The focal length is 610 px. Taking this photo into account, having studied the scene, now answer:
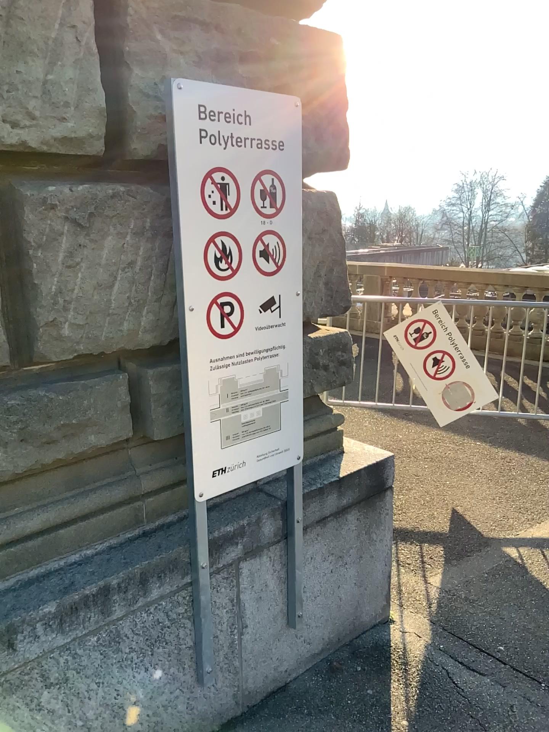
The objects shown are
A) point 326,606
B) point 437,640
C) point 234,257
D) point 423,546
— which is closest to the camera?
point 234,257

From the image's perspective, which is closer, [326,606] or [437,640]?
[326,606]

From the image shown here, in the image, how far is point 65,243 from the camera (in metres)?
1.53

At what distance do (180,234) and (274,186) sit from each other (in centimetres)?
36

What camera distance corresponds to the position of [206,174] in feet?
5.07

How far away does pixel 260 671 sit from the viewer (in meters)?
2.05

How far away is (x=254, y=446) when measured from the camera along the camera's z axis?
182cm

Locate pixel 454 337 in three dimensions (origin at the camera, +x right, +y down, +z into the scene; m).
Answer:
(1.30, -0.15, 4.34)

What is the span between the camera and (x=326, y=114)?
205 cm

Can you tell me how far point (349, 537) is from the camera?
2.24 metres

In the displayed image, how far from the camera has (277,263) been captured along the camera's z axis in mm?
1780

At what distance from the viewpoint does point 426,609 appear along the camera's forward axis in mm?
2588

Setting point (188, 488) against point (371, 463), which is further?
point (371, 463)

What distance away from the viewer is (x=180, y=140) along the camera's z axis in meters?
1.48

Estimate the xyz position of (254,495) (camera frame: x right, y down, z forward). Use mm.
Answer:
(-60, 437, 1942)

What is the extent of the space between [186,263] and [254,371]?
0.40 m

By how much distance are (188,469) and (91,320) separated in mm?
483

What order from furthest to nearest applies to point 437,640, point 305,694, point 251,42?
1. point 437,640
2. point 305,694
3. point 251,42

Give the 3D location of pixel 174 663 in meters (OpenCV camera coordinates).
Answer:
(-0.29, 0.91, 1.80)

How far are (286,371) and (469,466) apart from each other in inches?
113

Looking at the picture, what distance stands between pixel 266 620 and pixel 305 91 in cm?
175

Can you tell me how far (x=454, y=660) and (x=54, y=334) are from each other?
188cm
